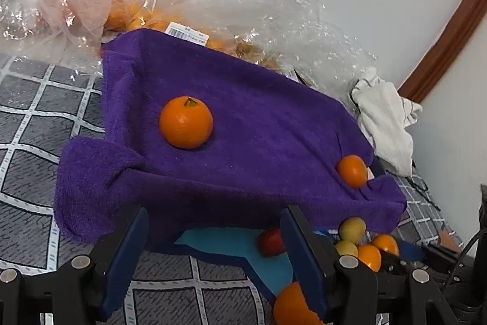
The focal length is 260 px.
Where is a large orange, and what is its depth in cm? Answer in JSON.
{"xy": [186, 122], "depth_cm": 19.6}
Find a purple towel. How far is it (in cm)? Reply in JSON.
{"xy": [277, 143], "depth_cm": 28.7}
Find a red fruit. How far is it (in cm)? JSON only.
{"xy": [270, 244], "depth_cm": 17.3}
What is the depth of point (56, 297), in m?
0.05
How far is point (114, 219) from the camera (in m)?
0.13
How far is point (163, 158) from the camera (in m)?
0.20
